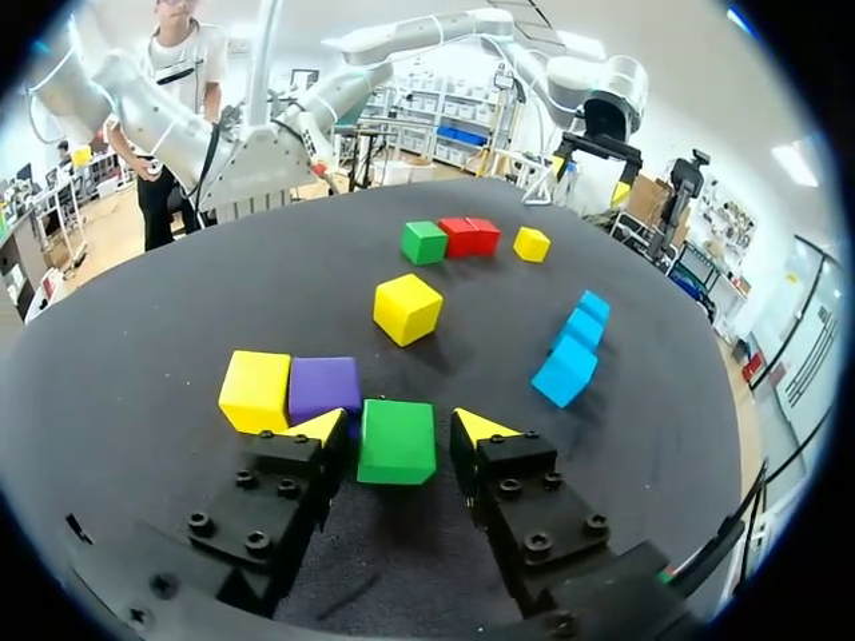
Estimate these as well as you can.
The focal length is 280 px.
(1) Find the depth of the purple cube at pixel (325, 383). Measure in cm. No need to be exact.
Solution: Around 11 centimeters.
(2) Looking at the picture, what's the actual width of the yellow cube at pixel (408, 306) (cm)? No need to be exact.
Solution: Around 5 centimeters.
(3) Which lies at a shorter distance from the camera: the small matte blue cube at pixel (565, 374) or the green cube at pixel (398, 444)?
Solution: The green cube.
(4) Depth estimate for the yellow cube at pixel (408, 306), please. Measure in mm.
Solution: Around 163 millimeters.
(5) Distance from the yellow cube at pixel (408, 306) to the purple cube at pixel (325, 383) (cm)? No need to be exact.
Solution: Around 7 centimeters.
